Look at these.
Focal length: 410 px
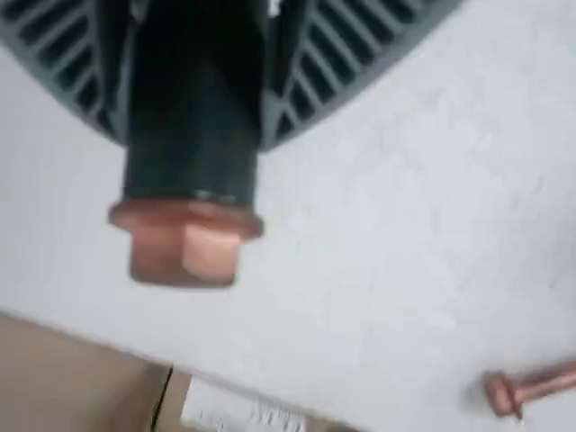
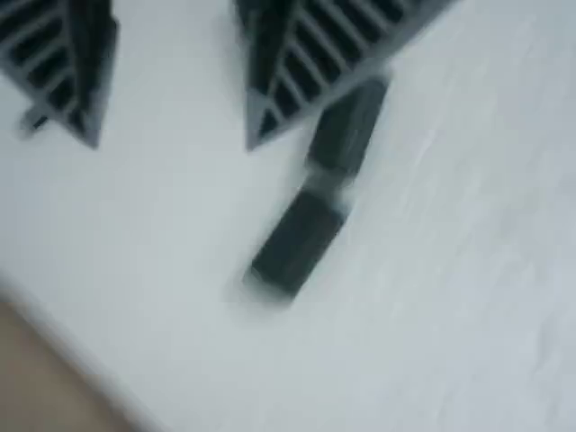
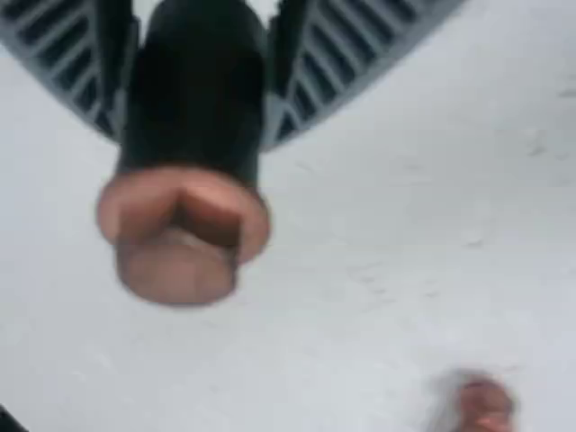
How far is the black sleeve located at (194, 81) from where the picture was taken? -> 3.9 inches from the camera.
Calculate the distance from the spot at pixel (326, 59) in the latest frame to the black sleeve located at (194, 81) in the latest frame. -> Roughly 1.3 inches in a straight line.
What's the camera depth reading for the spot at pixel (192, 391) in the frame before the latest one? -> Depth: 10.7 inches.
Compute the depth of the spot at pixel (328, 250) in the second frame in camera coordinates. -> The depth is 11.2 inches.
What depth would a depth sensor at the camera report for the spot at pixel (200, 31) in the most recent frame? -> 4.3 inches from the camera.
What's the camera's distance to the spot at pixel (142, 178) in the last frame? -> It's about 3.5 inches away.
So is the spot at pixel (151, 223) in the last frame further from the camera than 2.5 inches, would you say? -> yes
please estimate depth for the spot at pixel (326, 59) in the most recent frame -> The spot at pixel (326, 59) in the most recent frame sits about 3.7 inches away.
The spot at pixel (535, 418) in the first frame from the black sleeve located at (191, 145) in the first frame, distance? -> My estimate is 10.5 inches.
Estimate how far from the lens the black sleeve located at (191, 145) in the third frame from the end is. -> Depth: 4.0 inches.
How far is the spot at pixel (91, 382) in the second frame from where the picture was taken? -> I'd say 10.4 inches.
